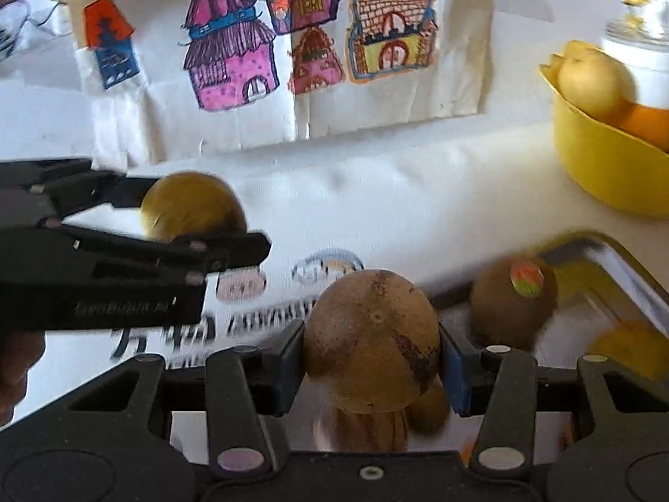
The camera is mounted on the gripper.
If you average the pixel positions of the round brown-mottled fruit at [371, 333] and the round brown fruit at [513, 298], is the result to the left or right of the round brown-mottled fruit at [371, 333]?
right
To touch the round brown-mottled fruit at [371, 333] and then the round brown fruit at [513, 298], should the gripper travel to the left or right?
right
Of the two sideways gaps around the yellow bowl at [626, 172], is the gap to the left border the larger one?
yes
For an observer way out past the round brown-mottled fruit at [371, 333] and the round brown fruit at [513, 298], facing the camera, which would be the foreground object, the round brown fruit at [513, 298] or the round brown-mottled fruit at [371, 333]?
the round brown fruit
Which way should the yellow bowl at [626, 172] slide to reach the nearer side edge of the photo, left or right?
right
